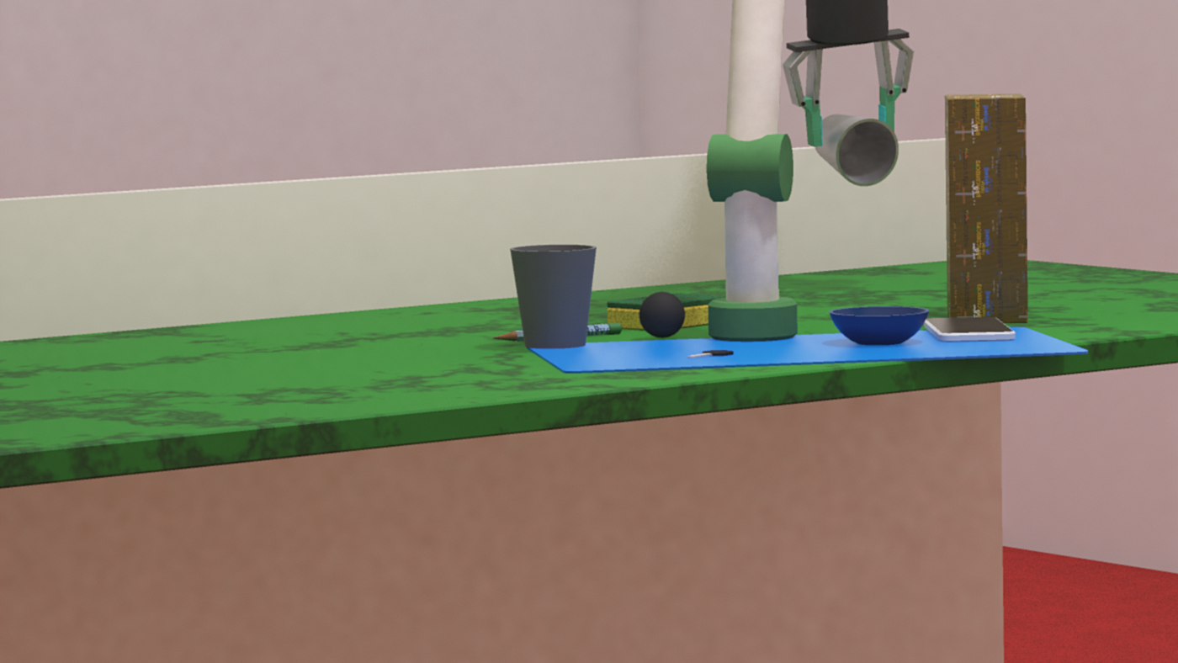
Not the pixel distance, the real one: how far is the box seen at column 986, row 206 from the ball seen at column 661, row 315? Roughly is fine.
1 foot.
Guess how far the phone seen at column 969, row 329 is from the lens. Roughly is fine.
13 feet.
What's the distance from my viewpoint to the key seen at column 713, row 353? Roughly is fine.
13 feet.
